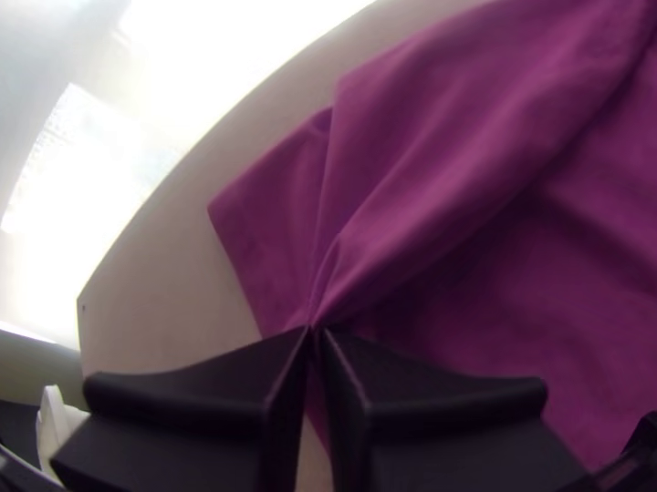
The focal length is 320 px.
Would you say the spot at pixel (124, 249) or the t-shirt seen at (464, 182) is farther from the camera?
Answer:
spot at pixel (124, 249)
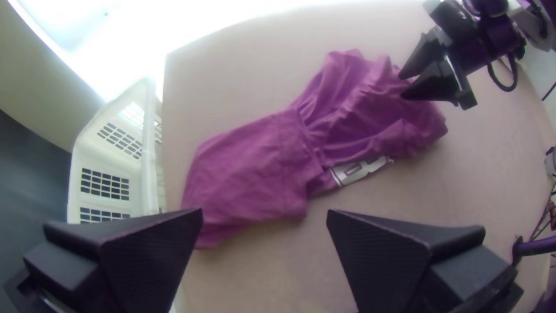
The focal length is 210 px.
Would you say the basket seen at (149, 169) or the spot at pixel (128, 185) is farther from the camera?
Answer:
spot at pixel (128, 185)
